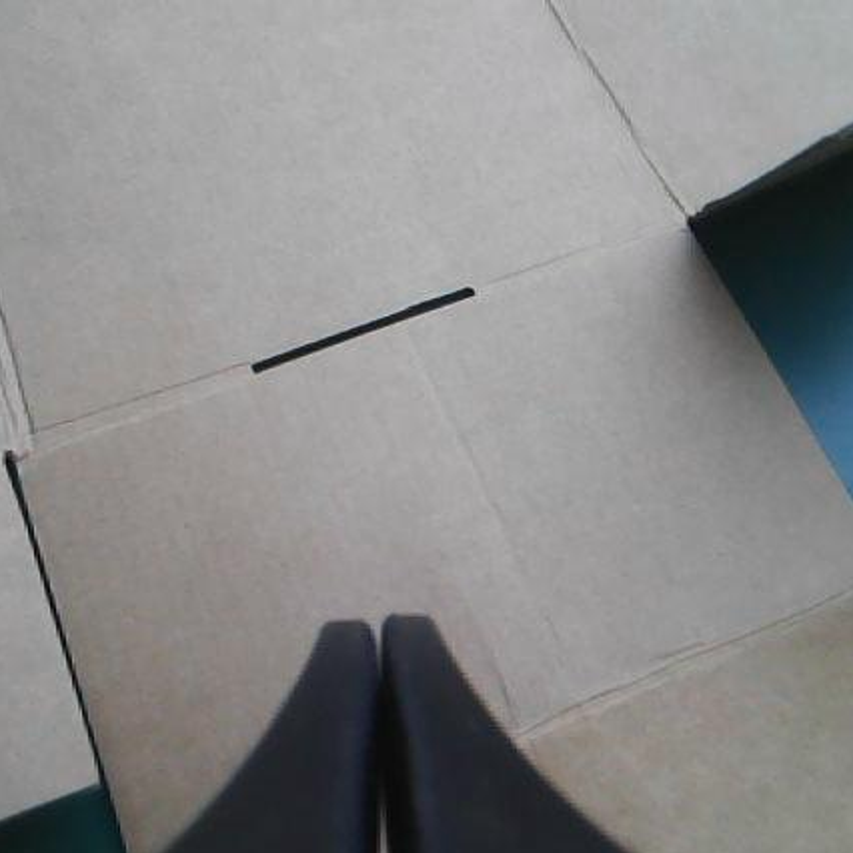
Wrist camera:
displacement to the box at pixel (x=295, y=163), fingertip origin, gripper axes 19 mm left, 46 mm up, 169 mm forward
